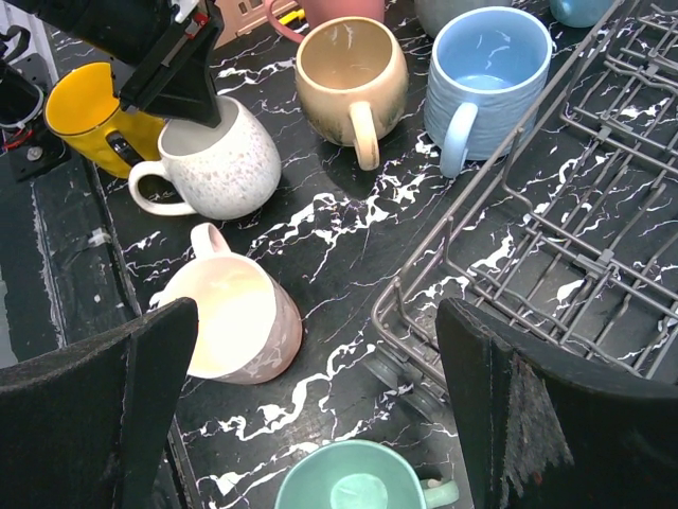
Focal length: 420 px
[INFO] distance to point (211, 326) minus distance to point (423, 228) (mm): -56
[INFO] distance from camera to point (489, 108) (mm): 325
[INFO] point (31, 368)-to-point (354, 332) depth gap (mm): 271
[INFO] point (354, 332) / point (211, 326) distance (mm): 116
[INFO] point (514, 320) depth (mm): 329
